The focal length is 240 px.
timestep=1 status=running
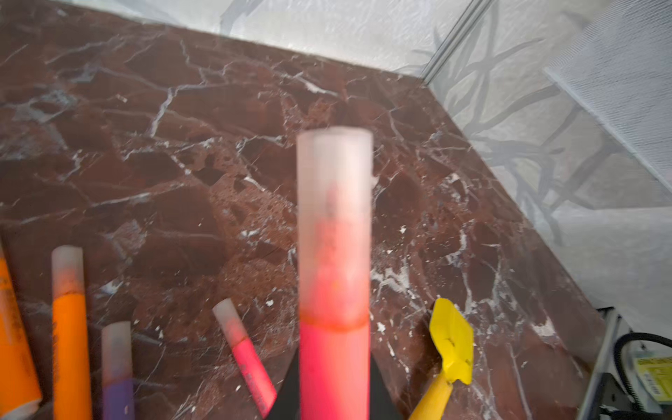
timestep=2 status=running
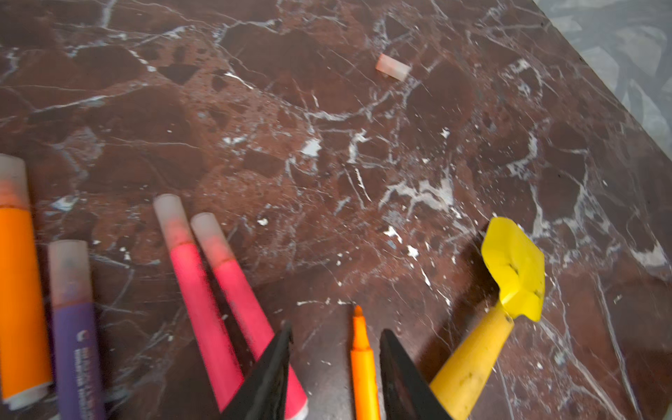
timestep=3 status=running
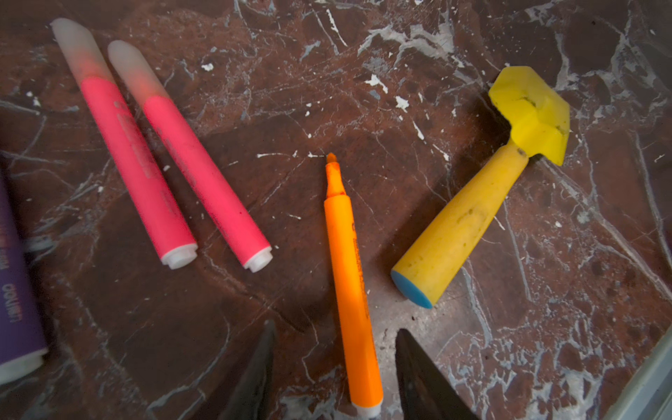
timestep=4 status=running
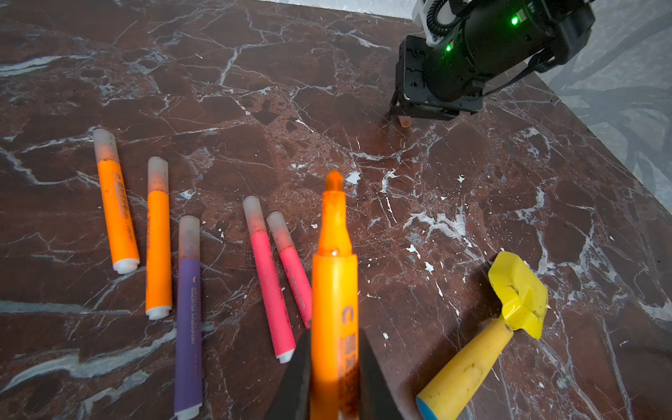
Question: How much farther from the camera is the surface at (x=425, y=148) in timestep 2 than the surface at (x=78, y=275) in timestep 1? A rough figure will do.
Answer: 76 mm

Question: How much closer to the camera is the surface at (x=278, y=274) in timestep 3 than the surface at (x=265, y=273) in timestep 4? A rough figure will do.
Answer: 71 mm

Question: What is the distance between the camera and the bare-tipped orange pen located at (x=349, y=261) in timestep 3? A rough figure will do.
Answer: Roughly 119 mm

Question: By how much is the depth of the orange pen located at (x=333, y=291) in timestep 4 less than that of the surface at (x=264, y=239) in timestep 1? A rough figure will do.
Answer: 190 mm

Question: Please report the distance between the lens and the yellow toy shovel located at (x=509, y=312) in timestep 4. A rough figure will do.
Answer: Roughly 217 mm

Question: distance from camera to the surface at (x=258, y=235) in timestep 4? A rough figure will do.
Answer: Roughly 208 mm

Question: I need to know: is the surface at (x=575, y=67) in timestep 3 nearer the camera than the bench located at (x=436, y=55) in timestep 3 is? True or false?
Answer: False

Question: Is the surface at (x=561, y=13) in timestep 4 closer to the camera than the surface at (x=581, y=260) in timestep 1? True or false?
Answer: True

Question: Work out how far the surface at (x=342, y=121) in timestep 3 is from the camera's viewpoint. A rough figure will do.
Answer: Roughly 154 mm

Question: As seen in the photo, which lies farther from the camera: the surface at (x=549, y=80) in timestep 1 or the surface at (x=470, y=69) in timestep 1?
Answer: The surface at (x=470, y=69) in timestep 1

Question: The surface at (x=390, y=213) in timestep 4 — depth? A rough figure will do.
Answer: Roughly 269 mm

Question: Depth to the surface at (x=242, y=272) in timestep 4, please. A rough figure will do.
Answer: Roughly 204 mm

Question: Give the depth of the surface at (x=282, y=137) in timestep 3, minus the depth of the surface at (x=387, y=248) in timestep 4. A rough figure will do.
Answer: -104 mm

